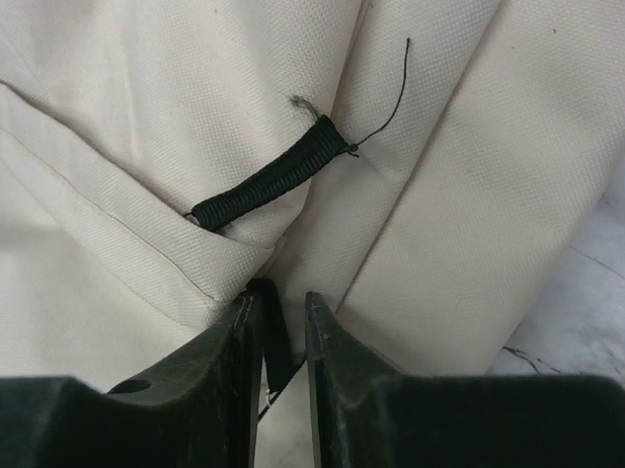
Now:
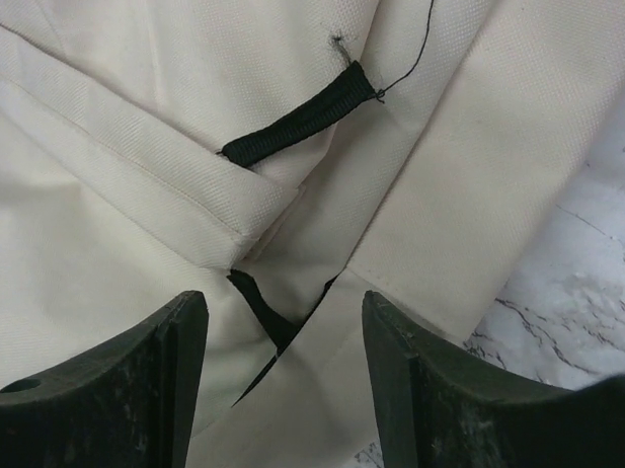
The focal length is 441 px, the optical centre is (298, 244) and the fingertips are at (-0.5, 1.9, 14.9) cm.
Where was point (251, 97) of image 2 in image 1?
[221, 153]
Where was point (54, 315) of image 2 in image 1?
[51, 363]
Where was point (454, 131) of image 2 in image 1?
[442, 180]
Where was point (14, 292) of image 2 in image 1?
[15, 338]
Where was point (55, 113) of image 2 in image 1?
[42, 163]
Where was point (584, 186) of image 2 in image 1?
[603, 227]
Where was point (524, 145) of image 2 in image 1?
[519, 197]
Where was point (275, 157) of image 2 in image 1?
[245, 217]
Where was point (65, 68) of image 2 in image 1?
[48, 120]
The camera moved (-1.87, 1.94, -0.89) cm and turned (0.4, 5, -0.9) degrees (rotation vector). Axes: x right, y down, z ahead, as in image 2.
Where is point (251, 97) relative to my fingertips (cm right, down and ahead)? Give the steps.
Match in image 1: (221, 153)
Lens distortion: small
With the camera's turn undone = (221, 153) rotated by (-0.4, -5, 0.9) degrees = (182, 153)
Disparity in x = 182 - 251 = -69 px
Pixels from centre = 182 - 298 = -116 px
Depth = (focal length * move right - pixels from centre * move ahead) / disparity = (441 * (-1.87) - (-116) * (-0.89)) / (-69) = (-824.67 - 103.24) / (-69) = -927.91 / (-69) = 13.4 cm
Right of the camera = (x - centre x) * depth / focal length = (251 - 298) * 13.4 / 441 = -1.4 cm
Down from the camera = (y - centre y) * depth / focal length = (97 - 244) * 13.4 / 441 = -4.5 cm
Offset = (right, down, depth) - fingertips = (-1.4, -4.5, 13.4) - (-0.5, 1.9, 14.9) = (-0.9, -6.4, -1.5) cm
Would the fingertips close on that exact spot? no
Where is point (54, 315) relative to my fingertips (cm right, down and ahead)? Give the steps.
Match in image 1: (51, 363)
Lens distortion: small
With the camera's turn undone = (51, 363) rotated by (-0.4, -5, 0.9) degrees = (-5, 369)
Disparity in x = -5 - 54 = -59 px
Pixels from centre = -5 - 298 = -303 px
Depth = (focal length * move right - pixels from centre * move ahead) / disparity = (441 * (-1.87) - (-303) * (-0.89)) / (-59) = (-824.67 - 269.67) / (-59) = -1094.34 / (-59) = 18.5 cm
Right of the camera = (x - centre x) * depth / focal length = (54 - 298) * 18.5 / 441 = -10.2 cm
Down from the camera = (y - centre y) * depth / focal length = (315 - 244) * 18.5 / 441 = 3.0 cm
Offset = (right, down, depth) - fingertips = (-10.2, 3.0, 18.5) - (-0.5, 1.9, 14.9) = (-9.7, 1.1, 3.6) cm
Would the fingertips close on that exact spot? no
